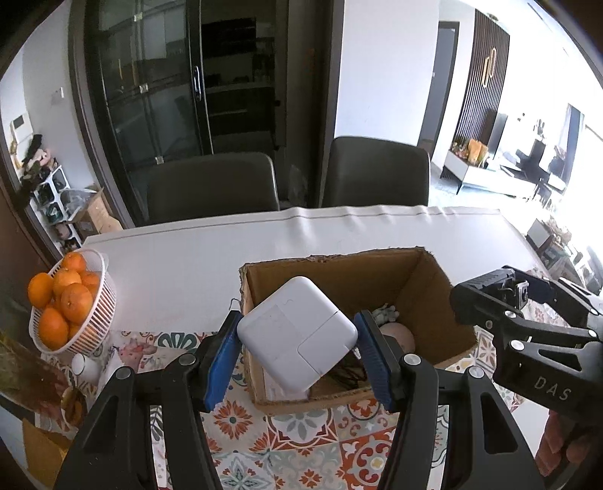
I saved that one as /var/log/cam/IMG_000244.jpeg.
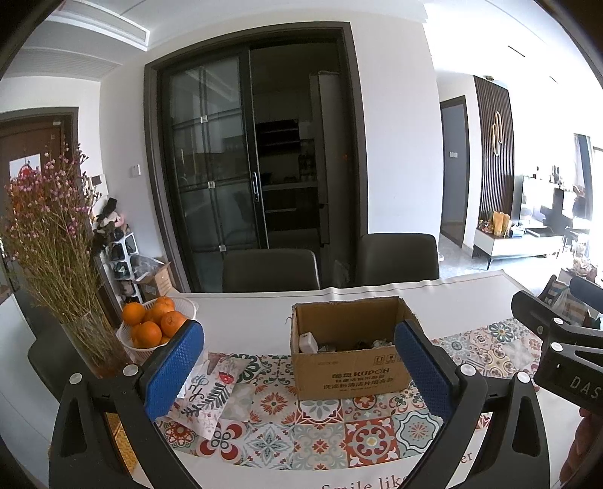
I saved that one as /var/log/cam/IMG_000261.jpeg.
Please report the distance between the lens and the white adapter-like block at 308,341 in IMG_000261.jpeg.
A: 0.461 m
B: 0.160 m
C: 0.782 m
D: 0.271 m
A
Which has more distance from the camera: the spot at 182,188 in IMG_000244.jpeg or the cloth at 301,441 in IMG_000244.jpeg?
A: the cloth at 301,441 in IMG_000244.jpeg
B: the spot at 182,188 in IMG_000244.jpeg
B
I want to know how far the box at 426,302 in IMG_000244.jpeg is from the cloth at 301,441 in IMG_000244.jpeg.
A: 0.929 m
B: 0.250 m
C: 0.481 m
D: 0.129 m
B
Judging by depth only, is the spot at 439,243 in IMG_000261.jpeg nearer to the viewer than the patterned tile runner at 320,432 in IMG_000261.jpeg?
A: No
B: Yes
A
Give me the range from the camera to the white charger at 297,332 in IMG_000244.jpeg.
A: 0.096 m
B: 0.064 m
A
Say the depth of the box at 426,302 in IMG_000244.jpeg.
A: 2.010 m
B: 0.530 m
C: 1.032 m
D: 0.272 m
D
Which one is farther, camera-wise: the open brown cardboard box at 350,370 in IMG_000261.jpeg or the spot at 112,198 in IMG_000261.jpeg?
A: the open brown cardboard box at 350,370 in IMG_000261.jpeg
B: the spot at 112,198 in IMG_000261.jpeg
B
